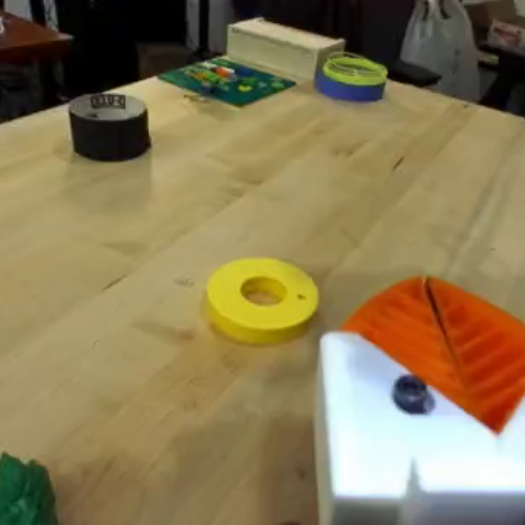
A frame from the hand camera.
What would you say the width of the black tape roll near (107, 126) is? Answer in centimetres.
Close to 8.3 centimetres.
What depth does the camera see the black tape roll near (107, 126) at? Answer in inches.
22.6 inches or so.
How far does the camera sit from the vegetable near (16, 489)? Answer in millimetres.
Approximately 261 millimetres.
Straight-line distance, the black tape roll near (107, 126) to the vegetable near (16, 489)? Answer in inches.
approx 16.3 inches
